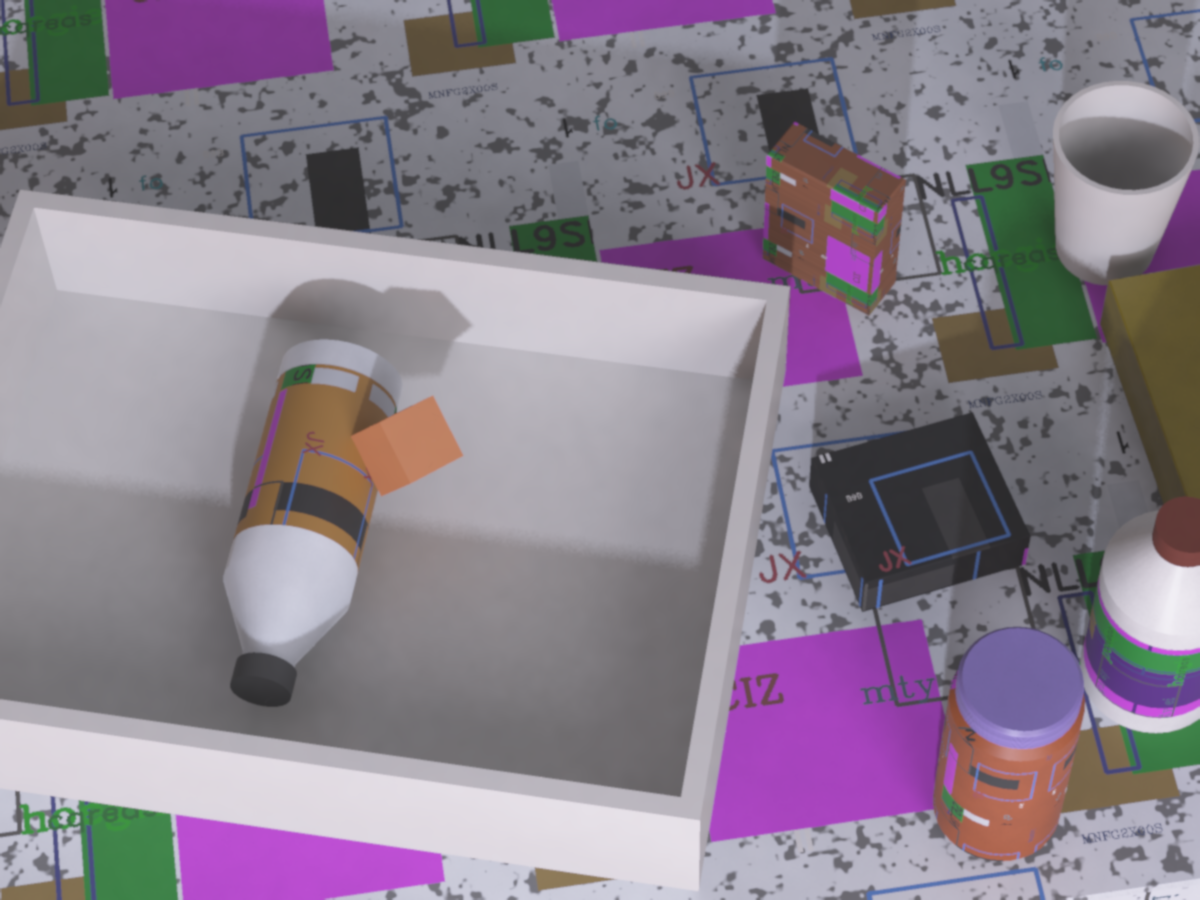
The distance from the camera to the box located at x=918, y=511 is 1.5 meters.
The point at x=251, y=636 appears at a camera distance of 1.5 meters.
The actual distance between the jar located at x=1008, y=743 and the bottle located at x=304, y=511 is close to 0.4 meters.
